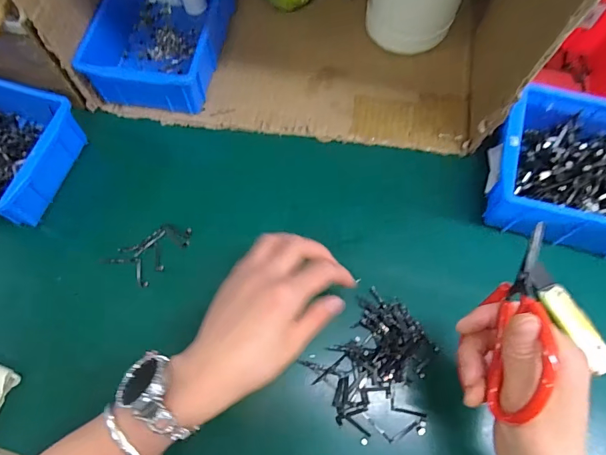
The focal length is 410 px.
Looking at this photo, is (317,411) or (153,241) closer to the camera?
(317,411)

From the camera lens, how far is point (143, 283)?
1.324ft

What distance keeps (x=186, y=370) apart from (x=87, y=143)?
0.325 m

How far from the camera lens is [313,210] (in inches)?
18.11

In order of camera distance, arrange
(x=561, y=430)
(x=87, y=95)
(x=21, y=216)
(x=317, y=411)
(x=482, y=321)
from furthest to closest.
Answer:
1. (x=87, y=95)
2. (x=21, y=216)
3. (x=317, y=411)
4. (x=482, y=321)
5. (x=561, y=430)

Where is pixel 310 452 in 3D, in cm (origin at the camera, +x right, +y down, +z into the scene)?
(0.6, 19.3, 33.9)

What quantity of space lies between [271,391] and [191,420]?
0.307 feet

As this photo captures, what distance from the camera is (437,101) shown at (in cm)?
49.8

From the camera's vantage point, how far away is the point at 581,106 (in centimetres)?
44.2

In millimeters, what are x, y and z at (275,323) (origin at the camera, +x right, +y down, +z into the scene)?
(-21, 71, 295)

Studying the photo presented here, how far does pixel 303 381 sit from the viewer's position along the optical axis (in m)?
0.362

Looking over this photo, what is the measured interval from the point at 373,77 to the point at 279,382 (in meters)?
0.370

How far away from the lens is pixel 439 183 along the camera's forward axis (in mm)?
466

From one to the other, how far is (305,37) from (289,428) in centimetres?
45.4

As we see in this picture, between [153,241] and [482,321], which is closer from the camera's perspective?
[482,321]

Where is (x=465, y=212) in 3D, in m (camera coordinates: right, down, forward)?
(0.169, -0.014, 0.449)

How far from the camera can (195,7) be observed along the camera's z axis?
0.537 m

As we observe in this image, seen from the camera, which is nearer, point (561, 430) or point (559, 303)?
point (561, 430)

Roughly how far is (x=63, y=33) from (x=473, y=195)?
45.5cm

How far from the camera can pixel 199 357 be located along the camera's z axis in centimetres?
29.2

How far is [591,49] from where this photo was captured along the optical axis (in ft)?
1.725

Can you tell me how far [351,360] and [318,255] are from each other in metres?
0.108

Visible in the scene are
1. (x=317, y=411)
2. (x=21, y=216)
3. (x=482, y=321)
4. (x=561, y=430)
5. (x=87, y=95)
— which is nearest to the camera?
(x=561, y=430)
